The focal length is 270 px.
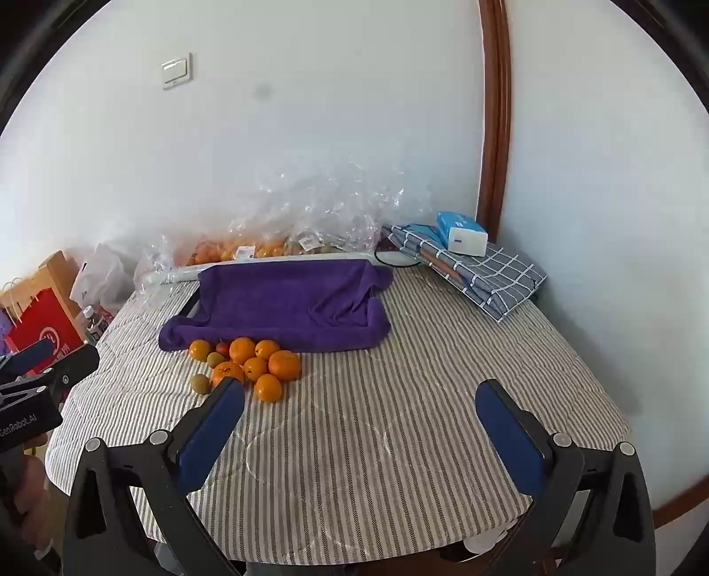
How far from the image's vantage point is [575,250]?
16.19 inches

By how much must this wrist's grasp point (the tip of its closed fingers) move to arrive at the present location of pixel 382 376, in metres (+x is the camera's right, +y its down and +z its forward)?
(0.029, 0.060, 0.214)

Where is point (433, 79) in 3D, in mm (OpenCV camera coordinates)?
(183, -547, 490)

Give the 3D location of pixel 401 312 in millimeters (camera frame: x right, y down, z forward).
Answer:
(71, 18, 449)

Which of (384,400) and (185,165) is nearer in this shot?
(384,400)

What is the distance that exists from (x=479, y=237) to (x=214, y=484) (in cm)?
60.8

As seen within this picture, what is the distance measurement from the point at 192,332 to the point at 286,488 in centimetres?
27.3

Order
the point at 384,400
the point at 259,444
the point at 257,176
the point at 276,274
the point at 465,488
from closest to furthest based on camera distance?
the point at 465,488 < the point at 259,444 < the point at 384,400 < the point at 276,274 < the point at 257,176

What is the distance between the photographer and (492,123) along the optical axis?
0.538m

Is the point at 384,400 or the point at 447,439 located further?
the point at 384,400

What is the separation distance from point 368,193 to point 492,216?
393mm

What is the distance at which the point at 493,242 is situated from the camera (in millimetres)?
714

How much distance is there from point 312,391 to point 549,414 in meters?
0.307

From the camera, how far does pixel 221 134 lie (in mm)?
514

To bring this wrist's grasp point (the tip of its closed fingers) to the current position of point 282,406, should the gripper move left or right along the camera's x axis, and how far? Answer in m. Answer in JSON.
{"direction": "left", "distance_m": 0.092}

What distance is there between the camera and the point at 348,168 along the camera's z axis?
0.608m

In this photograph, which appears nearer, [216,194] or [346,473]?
[346,473]

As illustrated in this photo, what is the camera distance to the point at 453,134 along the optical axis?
0.582 meters

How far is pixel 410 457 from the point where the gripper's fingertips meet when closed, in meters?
0.182

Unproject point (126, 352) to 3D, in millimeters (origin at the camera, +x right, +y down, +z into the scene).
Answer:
(-425, 93, 363)

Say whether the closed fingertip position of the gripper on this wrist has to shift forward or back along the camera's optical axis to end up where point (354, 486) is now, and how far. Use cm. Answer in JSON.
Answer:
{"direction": "forward", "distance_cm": 9.6}

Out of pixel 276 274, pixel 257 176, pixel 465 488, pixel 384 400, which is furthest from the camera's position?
pixel 257 176

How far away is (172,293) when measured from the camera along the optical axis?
51.4 cm

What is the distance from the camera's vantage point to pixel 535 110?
0.415m

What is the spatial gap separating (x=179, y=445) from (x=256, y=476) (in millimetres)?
221

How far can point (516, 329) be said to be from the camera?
0.403 m

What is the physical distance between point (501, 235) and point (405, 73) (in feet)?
1.652
